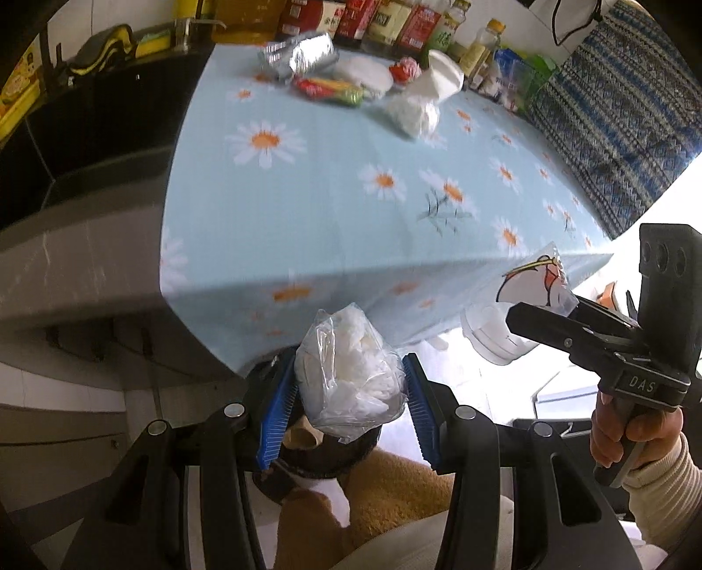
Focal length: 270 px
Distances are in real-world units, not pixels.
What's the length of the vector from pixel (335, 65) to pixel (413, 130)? 5 inches.
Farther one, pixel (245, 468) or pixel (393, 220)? Pixel (393, 220).
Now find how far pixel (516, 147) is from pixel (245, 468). 22 inches.
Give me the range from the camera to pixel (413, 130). 9 inches.
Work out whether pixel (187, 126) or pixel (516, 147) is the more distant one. Pixel (516, 147).
